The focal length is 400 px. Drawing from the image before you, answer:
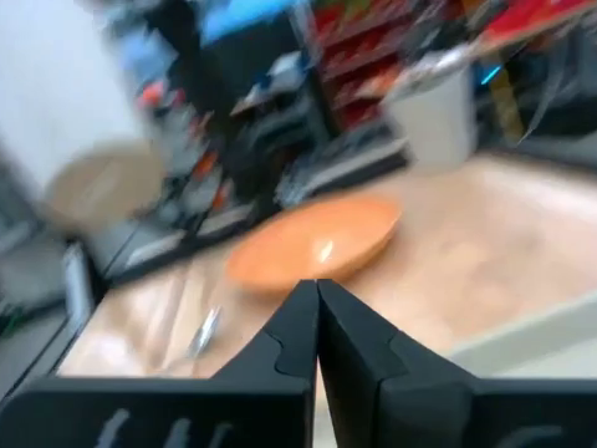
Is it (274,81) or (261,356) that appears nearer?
(261,356)

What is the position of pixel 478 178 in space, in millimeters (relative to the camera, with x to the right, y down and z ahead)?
(256, -65, 588)

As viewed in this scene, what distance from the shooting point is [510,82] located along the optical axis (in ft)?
11.045

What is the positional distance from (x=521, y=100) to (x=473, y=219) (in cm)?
328.1

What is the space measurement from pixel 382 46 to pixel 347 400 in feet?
12.998

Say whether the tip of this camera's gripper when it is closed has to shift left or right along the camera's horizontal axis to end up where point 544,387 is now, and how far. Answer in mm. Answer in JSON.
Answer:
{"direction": "right", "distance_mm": 17}

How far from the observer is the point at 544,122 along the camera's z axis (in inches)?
104.55

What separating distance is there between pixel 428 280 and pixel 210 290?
0.313m

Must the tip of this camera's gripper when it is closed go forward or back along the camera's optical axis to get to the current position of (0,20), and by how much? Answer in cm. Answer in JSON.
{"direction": "forward", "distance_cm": 10.7}

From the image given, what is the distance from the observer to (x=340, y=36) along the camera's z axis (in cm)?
359.6

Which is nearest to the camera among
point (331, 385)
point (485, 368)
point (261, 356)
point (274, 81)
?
point (261, 356)

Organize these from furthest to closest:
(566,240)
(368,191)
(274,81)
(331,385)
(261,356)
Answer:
1. (274,81)
2. (368,191)
3. (566,240)
4. (331,385)
5. (261,356)

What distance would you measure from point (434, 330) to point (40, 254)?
4.337 meters

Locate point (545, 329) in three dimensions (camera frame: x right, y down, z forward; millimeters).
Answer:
(165, 71, 278)

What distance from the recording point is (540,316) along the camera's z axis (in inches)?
11.12

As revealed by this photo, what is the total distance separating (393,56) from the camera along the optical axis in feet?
11.976

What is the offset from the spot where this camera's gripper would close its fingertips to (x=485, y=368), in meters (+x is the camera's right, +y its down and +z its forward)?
(0.123, 0.080, 0.170)

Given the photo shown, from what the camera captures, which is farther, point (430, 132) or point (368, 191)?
point (368, 191)

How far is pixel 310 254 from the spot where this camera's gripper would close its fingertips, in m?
0.464

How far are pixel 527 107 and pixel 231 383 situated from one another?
336.8cm

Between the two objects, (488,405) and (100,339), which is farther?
(100,339)

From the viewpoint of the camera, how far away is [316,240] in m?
0.604

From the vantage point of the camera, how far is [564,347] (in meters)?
0.275

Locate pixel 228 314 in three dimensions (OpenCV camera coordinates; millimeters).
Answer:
(-89, 114, 503)

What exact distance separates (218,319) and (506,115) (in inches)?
120.06

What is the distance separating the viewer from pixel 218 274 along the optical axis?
0.629 metres

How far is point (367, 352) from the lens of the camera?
0.218 ft
